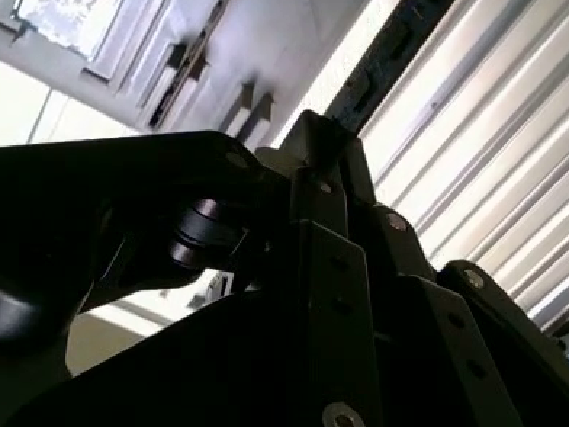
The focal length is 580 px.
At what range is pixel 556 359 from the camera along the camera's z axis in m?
0.10

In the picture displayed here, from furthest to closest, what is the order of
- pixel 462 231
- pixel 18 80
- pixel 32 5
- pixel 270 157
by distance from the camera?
pixel 462 231 > pixel 18 80 > pixel 32 5 > pixel 270 157

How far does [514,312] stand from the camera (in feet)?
0.37

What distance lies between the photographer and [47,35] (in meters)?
0.24

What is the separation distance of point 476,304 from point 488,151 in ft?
0.65

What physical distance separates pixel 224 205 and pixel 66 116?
8.02 inches

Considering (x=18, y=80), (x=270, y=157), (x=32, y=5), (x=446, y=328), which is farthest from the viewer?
(x=18, y=80)

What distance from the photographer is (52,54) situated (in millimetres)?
250

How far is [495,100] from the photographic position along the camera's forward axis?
0.27 m

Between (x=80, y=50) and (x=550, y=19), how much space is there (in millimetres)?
209

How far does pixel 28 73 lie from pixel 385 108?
0.17 m

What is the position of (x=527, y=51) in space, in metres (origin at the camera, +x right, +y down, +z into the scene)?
(0.113, -0.075, 0.259)

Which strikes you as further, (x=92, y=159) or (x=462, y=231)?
(x=462, y=231)

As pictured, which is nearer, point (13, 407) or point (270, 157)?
point (13, 407)

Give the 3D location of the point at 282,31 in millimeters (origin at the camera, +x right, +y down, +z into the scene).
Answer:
(-1, -81, 249)

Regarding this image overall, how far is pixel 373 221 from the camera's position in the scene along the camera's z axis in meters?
0.12

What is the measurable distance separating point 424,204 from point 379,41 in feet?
0.58

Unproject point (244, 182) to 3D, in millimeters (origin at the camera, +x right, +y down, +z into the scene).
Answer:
(-7, -6, 107)

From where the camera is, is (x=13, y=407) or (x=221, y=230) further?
(x=221, y=230)

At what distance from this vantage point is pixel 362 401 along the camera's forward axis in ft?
0.23

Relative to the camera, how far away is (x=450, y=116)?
279 millimetres

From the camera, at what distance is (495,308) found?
4.34 inches

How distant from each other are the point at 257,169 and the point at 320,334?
0.05m
